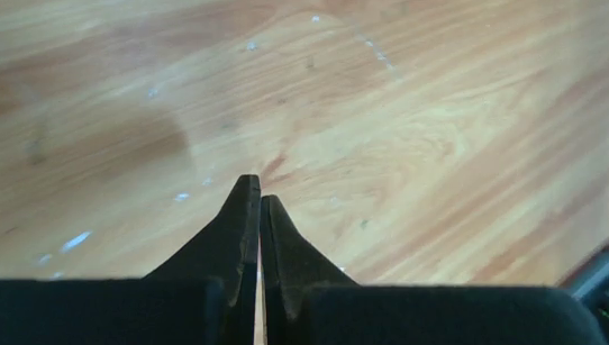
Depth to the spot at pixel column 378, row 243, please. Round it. 10 inches
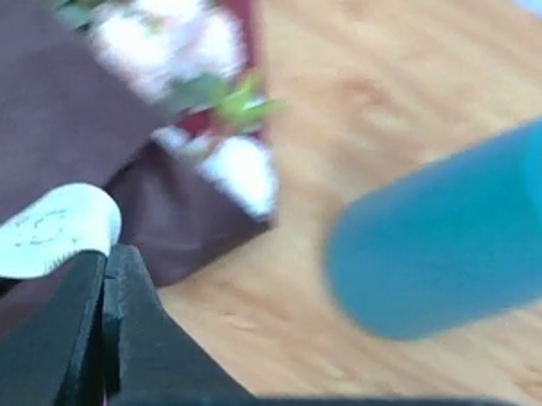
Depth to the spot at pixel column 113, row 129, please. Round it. 17 inches
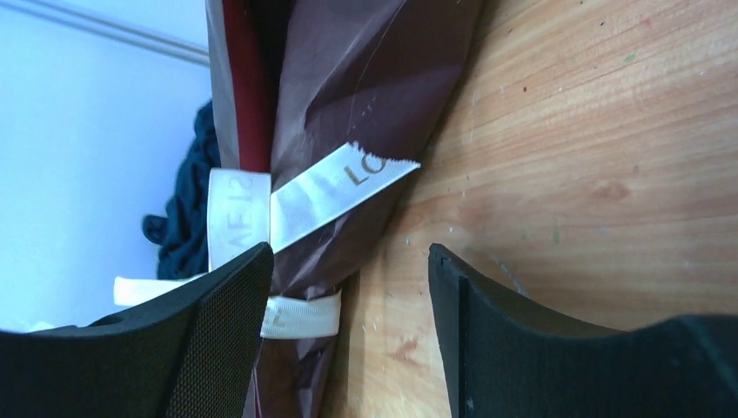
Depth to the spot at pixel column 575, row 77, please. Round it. 5 inches
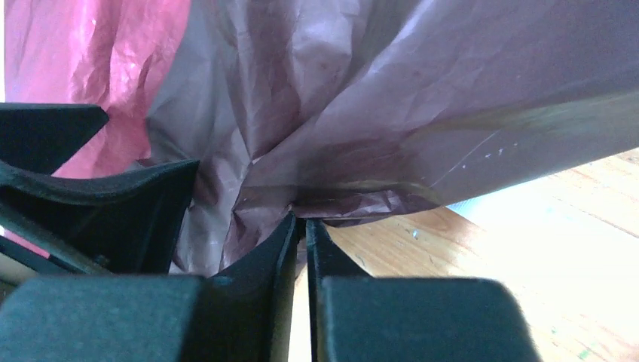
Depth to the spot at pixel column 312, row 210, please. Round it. 6 inches
